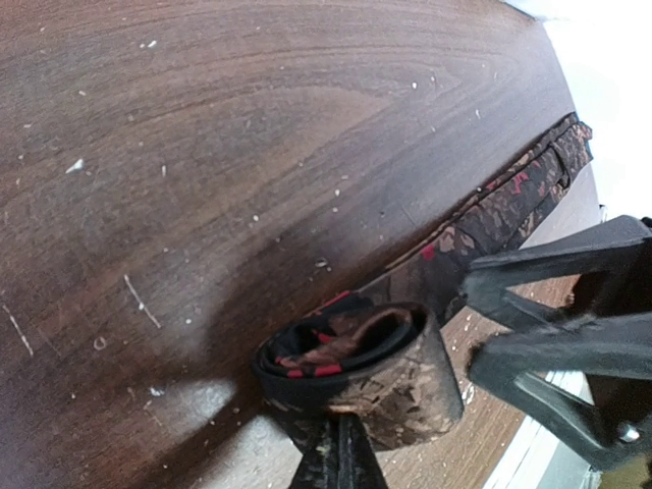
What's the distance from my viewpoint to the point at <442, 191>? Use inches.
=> 6.8 inches
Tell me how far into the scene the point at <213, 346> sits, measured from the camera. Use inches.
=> 3.9 inches
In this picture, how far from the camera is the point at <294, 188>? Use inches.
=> 4.7 inches
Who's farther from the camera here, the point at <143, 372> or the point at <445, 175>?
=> the point at <445, 175>
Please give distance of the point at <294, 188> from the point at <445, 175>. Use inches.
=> 3.7 inches
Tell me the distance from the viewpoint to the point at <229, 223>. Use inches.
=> 4.1 inches
